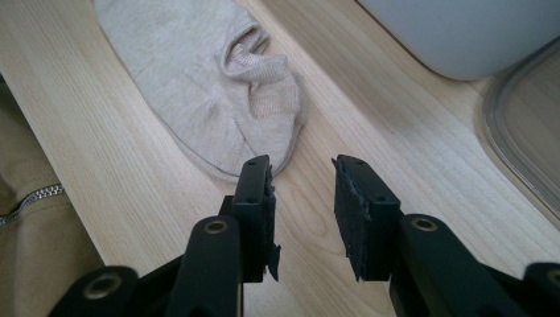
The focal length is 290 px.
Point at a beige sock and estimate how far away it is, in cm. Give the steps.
Location: (221, 89)
Edge pixels: (152, 108), (265, 33)
Size in the image = √((265 − 152)² + (108 − 33)²) = 136 px
Physical size ≈ 8.6 cm
Distance from the camera = focal length × physical size ÷ size in the image = 290 × 8.6 ÷ 136 = 18.3 cm
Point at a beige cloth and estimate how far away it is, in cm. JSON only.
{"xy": [49, 254], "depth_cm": 17.7}
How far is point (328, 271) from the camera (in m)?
0.153
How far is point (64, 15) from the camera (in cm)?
20.8
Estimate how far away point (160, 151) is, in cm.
17.9
